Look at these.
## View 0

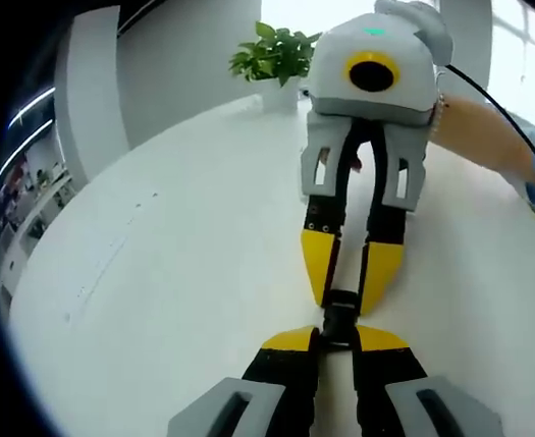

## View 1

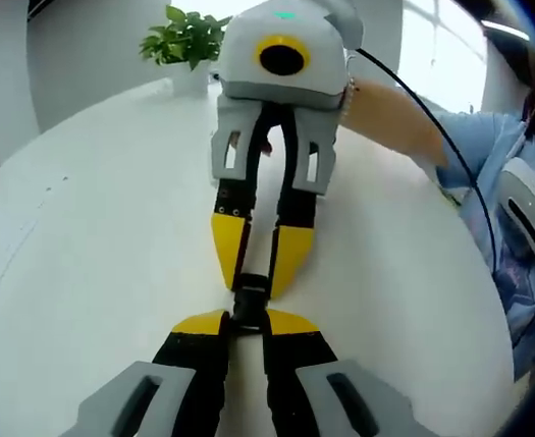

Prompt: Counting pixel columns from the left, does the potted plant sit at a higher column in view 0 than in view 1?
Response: yes

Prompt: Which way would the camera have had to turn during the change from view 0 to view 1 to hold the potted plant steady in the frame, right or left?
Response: left

